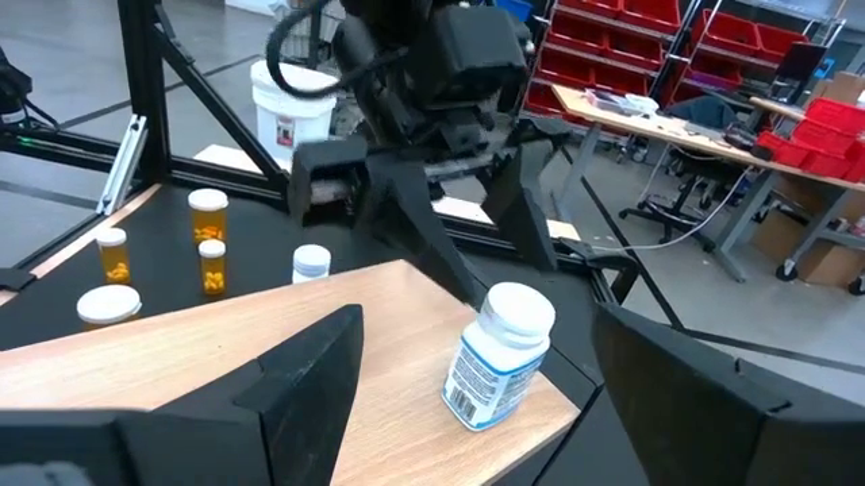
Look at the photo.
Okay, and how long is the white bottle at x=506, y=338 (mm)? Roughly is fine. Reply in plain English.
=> around 92 mm
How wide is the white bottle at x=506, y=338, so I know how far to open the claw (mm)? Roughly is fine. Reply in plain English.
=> About 46 mm.
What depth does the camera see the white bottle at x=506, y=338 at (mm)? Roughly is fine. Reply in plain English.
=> Roughly 234 mm.
